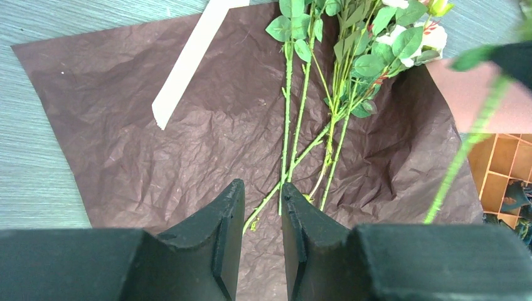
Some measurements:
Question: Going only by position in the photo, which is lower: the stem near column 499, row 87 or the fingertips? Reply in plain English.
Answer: The fingertips are lower in the photo.

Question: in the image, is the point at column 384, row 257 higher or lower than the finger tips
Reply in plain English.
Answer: In the image, the point at column 384, row 257 appears lower than the finger tips.

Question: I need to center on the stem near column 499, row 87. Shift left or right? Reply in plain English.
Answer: Right, as far as I can tell.

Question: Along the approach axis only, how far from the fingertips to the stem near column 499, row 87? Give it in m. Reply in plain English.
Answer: 0.195 m more.

